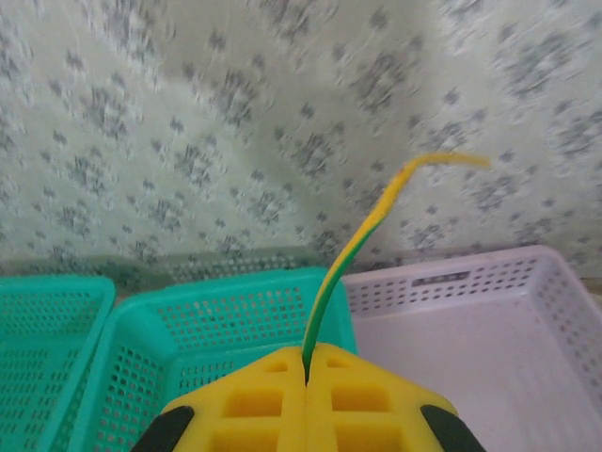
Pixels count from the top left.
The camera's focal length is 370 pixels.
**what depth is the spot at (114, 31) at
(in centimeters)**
The camera is 26.5 centimeters from the spot at (114, 31).

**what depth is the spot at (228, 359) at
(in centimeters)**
45.7 centimeters.

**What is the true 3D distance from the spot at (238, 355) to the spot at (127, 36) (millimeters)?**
359 millimeters

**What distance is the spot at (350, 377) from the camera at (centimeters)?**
Depth: 7.4 centimeters.

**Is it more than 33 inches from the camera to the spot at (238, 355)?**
Nope.

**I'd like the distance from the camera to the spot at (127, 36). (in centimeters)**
Around 26.7 centimeters.

